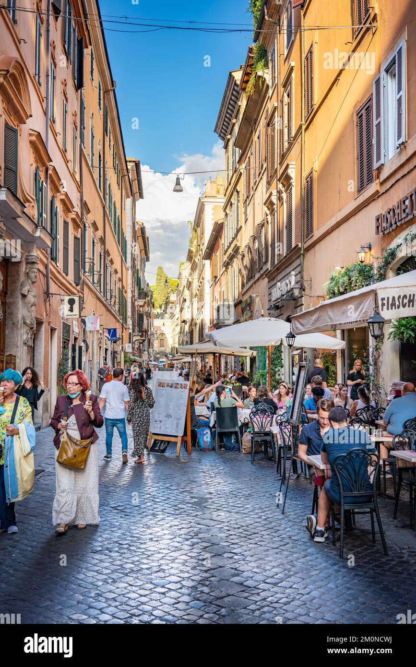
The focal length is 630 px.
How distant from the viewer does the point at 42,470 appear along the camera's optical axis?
9.94 meters

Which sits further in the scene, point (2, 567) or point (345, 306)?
point (345, 306)

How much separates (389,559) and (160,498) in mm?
3392

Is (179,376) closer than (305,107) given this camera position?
Yes

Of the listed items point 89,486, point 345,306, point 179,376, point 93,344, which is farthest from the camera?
point 93,344

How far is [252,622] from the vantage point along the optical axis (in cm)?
415

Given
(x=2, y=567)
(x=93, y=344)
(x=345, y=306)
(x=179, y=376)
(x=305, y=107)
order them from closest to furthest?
1. (x=2, y=567)
2. (x=345, y=306)
3. (x=179, y=376)
4. (x=305, y=107)
5. (x=93, y=344)

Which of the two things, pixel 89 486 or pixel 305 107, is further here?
pixel 305 107

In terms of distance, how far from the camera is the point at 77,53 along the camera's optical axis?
73.3 ft

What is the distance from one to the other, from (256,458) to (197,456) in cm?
123

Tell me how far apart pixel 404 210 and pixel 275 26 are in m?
16.6

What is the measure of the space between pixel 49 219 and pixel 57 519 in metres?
11.6

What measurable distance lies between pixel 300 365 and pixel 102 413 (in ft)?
32.3

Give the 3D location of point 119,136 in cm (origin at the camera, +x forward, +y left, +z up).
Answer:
(4128, 585, 1297)

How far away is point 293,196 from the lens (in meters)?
22.0

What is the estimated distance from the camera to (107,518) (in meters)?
7.09

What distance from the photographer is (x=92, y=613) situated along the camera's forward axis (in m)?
4.30

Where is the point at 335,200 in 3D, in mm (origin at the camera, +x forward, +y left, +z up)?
(16484, -3357, 3490)

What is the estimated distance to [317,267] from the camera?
18.5 m

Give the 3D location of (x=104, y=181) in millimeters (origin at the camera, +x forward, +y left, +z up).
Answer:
(32000, 5292, 7754)

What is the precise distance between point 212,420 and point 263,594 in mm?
8682

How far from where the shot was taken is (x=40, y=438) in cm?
1447

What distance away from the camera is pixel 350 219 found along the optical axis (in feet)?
49.3
